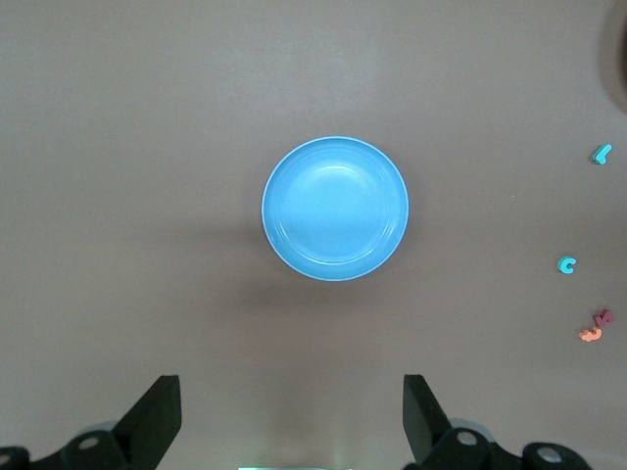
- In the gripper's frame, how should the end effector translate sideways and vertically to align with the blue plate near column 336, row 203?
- right by 1.5 inches, then up by 3.2 inches
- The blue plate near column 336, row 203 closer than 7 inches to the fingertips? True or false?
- false
